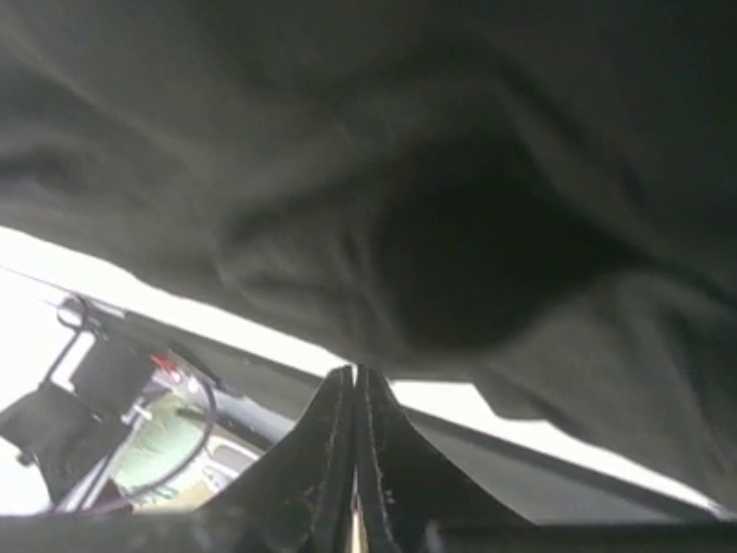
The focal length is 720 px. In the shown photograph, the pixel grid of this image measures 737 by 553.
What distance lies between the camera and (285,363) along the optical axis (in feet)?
1.44

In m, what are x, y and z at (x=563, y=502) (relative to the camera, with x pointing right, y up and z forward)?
(0.099, -0.114, 0.354)

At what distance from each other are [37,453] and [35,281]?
0.733ft

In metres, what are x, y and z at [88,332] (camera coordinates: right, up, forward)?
(-0.263, -0.053, 0.666)

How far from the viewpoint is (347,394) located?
12.7cm

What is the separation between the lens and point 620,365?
148 mm

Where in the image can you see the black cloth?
[503, 65]

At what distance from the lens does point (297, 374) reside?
443 millimetres

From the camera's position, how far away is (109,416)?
0.61m

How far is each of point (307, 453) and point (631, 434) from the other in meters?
0.10

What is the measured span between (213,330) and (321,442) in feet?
1.21

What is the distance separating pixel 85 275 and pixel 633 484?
397mm

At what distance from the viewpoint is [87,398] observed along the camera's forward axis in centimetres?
60.7

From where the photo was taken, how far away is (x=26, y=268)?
2.162ft

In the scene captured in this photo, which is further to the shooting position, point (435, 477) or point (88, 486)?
point (88, 486)

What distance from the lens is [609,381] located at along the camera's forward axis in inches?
6.11
